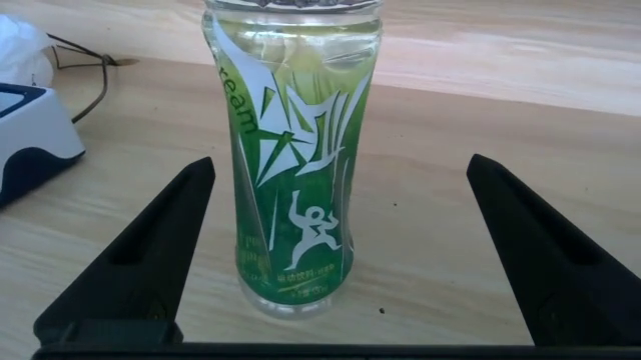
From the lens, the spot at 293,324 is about 17 centimeters away.
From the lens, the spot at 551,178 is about 28 centimeters away.
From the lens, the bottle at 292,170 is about 13 centimeters away.
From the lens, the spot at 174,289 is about 9 centimeters away.
